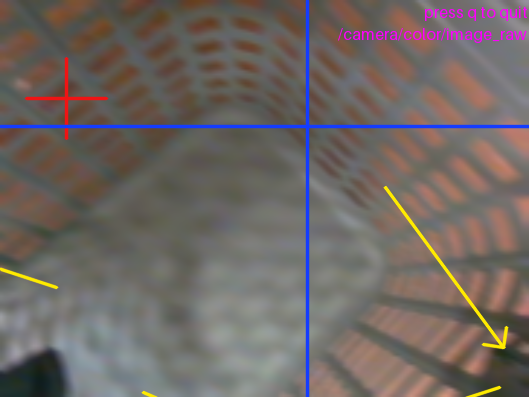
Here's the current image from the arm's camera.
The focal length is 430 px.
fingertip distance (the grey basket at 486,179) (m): 0.17
